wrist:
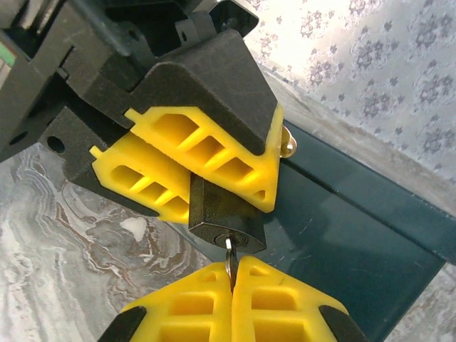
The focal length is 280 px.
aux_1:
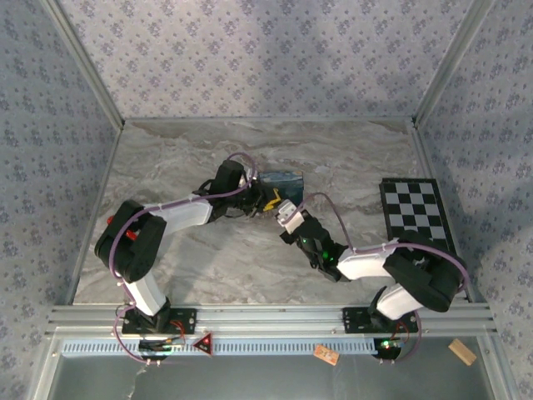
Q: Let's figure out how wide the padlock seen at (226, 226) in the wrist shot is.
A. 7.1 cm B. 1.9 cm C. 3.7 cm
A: B. 1.9 cm
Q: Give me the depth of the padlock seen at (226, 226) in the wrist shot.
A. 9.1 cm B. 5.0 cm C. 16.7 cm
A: A. 9.1 cm
